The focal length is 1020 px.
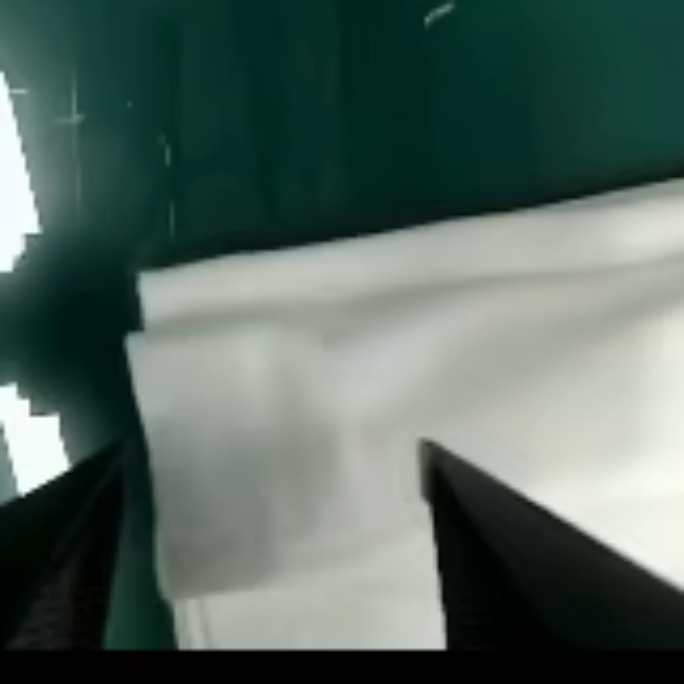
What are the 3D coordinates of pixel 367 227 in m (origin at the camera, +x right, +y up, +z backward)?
(0.005, 0.023, -0.204)

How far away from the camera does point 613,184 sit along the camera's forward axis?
0.213 metres

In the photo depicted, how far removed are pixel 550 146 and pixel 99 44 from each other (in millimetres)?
91

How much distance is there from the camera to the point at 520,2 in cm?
20.0

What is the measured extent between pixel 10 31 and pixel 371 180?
0.073 m

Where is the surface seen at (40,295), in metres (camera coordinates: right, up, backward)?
(-0.058, 0.009, -0.193)

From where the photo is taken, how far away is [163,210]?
0.194 meters

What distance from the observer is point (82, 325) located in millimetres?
196

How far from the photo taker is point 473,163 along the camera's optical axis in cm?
20.5

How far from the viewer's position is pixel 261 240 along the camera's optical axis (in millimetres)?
199

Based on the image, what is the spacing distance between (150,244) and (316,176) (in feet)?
0.114

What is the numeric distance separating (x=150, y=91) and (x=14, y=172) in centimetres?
2.9

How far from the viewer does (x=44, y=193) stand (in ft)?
0.618

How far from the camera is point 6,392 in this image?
0.196m

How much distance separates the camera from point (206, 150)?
193 millimetres

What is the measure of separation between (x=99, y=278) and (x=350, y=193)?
52 mm

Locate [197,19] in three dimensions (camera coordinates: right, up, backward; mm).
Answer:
(-27, 60, -187)

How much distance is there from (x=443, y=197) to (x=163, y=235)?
0.056m
